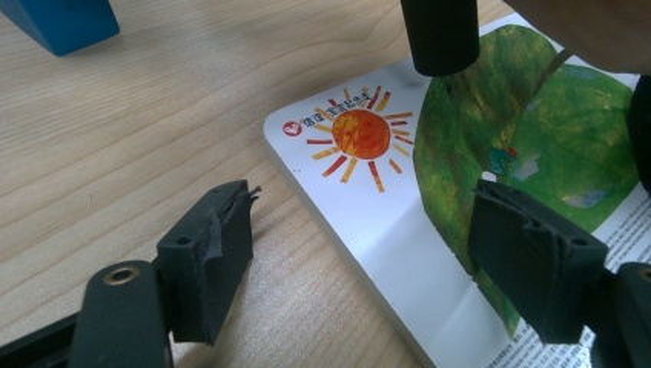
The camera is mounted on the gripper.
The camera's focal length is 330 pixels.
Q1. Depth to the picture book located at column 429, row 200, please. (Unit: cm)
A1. The depth is 11.4 centimetres.

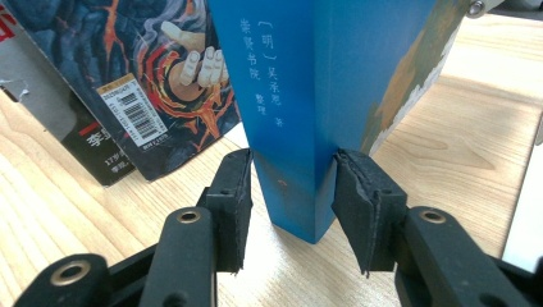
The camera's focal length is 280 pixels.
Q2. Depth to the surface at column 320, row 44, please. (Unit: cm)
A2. The depth is 6.2 centimetres.

